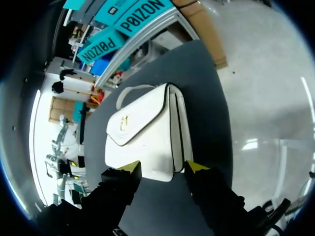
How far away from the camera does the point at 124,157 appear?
0.165 m

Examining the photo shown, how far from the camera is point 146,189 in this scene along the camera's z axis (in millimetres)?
203

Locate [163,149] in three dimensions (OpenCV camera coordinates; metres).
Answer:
(0.000, 0.032, 0.117)

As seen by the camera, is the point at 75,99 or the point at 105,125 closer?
the point at 105,125

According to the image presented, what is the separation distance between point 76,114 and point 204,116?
1823mm

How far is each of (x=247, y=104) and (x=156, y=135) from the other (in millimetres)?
872

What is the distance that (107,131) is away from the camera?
0.229m

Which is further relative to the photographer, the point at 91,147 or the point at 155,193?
the point at 91,147

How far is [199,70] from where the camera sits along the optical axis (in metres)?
0.162

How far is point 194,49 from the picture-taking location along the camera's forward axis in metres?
0.174

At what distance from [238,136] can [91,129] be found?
1110 millimetres

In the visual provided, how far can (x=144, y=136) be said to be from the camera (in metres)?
0.139

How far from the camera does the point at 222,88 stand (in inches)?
5.36

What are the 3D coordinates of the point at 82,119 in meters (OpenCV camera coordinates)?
(-1.288, -0.048, 1.325)

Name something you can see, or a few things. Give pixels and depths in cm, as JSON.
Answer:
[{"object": "bag", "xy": [142, 133], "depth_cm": 14.3}]

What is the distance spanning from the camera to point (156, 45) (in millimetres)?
948

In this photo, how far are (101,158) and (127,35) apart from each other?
76.0cm
